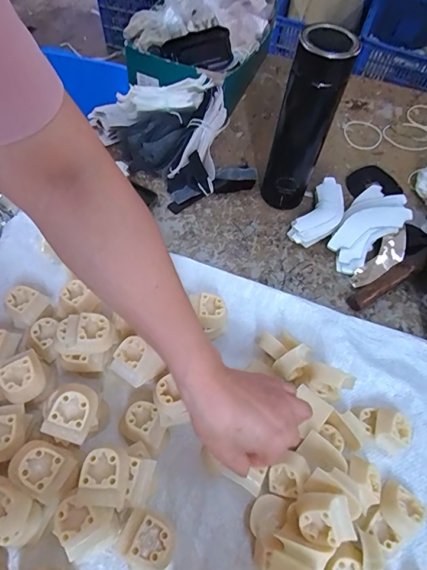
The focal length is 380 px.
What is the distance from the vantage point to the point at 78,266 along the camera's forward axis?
295 millimetres

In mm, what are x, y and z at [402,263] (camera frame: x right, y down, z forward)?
(247, -28, 503)

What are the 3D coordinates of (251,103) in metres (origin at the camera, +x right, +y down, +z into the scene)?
(0.071, -0.336, 0.713)

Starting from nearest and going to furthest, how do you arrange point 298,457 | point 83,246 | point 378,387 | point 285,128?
point 83,246
point 298,457
point 378,387
point 285,128

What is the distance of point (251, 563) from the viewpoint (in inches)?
13.58

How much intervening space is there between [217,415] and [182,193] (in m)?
0.361

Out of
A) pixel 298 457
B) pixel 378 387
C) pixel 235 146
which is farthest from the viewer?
pixel 235 146

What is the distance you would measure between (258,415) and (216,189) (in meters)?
0.358

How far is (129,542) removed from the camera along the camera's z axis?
1.021 ft

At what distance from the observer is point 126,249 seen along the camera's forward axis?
0.280 metres

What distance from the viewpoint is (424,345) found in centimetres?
46.0

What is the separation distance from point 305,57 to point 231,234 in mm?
229

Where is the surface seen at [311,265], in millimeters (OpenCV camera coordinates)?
(134, -27, 522)

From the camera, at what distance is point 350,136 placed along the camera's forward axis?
0.686 m

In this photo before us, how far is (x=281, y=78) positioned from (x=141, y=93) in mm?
314

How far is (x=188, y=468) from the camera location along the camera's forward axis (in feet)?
1.248

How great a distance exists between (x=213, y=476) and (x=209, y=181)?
38.5 centimetres

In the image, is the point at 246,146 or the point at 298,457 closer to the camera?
the point at 298,457

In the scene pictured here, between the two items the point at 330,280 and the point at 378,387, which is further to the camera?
the point at 330,280

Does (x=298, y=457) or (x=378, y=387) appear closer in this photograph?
(x=298, y=457)

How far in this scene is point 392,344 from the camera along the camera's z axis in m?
0.461

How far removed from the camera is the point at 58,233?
0.282 metres

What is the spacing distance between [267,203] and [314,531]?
41.5cm
